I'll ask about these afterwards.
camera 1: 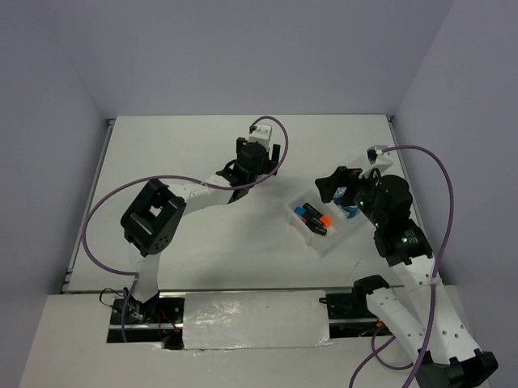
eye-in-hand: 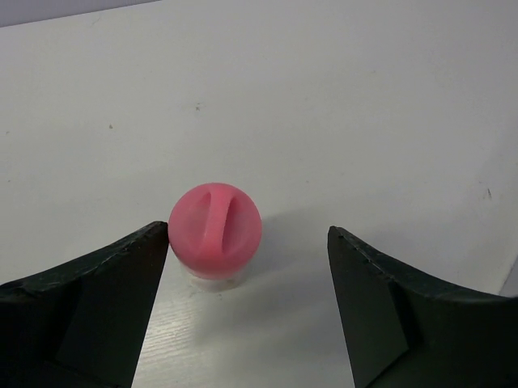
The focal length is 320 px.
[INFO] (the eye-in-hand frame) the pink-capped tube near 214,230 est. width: 4.2 cm.
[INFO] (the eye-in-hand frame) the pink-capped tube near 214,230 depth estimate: 13.5 cm.
